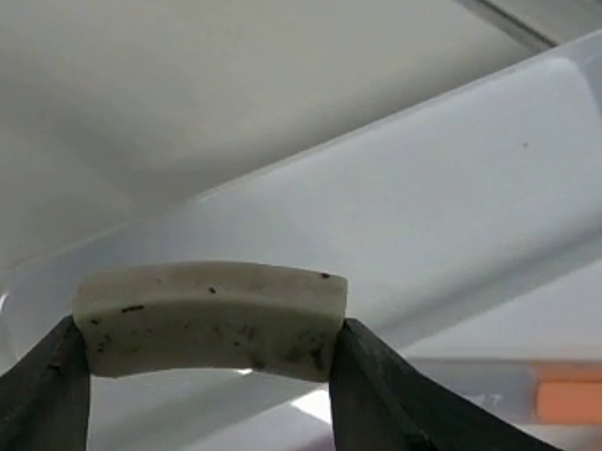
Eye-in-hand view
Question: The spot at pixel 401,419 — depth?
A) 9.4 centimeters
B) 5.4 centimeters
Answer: A

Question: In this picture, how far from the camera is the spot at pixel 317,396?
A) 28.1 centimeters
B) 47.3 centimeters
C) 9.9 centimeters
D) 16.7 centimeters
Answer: A

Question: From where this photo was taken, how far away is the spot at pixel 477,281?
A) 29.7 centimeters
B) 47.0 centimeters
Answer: A

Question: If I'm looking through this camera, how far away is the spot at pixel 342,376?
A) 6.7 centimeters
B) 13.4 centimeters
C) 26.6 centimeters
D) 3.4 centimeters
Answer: B

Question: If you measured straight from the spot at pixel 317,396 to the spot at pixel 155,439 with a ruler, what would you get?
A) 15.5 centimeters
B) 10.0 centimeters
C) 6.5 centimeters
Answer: C

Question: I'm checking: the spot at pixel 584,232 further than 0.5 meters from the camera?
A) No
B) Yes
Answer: A

